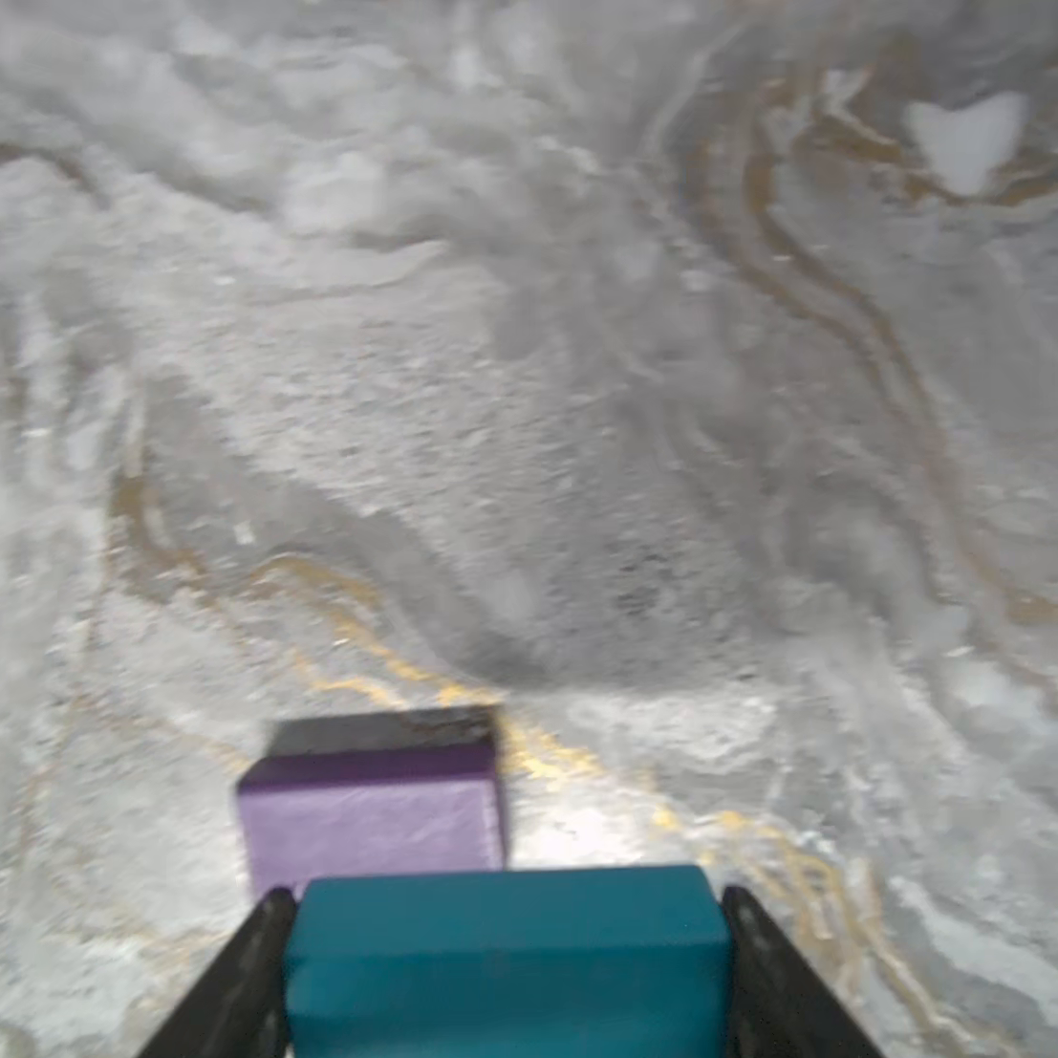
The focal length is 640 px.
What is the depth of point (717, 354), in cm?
14.1
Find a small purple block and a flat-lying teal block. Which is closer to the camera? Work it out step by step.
Small purple block: pixel (391, 809), depth ≈ 14.5 cm
Flat-lying teal block: pixel (493, 1001), depth ≈ 8.2 cm
Comparison: 8.2 < 14.5
Closer to the camera: flat-lying teal block
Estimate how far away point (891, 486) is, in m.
0.14
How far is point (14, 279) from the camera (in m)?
0.15
